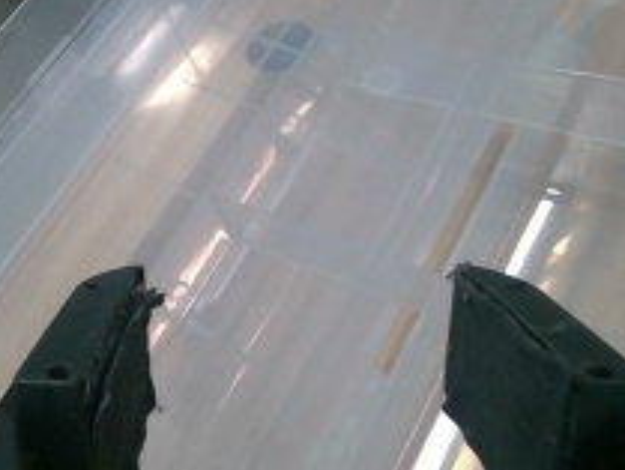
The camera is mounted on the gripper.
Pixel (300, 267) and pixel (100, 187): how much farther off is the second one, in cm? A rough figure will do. 6 centimeters
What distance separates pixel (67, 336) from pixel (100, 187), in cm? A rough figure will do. 38 centimeters
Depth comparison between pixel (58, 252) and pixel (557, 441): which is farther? Pixel (58, 252)
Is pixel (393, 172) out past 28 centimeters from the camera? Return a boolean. True
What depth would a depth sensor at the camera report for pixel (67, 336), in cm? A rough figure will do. 8 centimeters
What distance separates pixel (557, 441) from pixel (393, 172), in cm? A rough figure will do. 32 centimeters
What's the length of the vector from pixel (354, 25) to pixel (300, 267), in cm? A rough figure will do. 19 centimeters
